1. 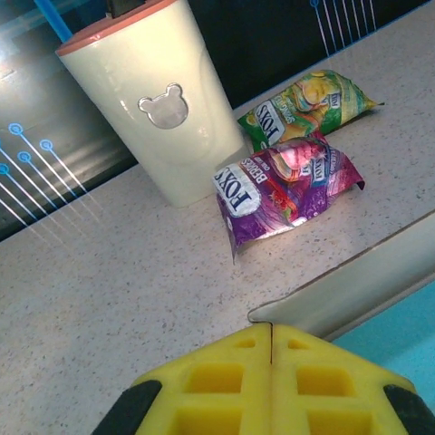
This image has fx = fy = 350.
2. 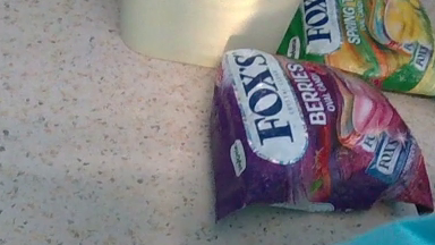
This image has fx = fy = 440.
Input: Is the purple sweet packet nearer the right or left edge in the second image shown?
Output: right
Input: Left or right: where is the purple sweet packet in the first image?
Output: right
